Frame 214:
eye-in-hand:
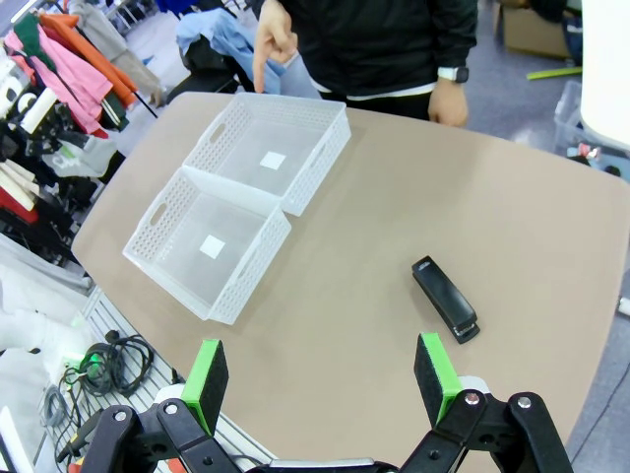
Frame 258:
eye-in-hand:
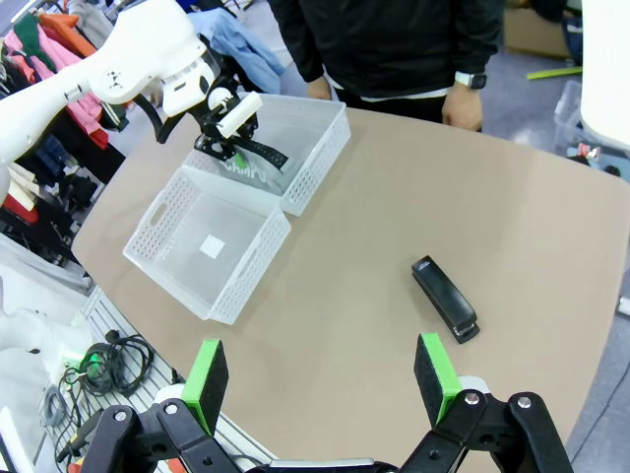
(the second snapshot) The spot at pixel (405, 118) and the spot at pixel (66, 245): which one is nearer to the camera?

The spot at pixel (405, 118)

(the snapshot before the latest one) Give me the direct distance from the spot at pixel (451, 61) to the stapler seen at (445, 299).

475 millimeters

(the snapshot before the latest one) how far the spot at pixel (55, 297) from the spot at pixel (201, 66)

1778 millimeters

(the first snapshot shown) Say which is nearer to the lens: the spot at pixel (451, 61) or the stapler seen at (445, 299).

The stapler seen at (445, 299)

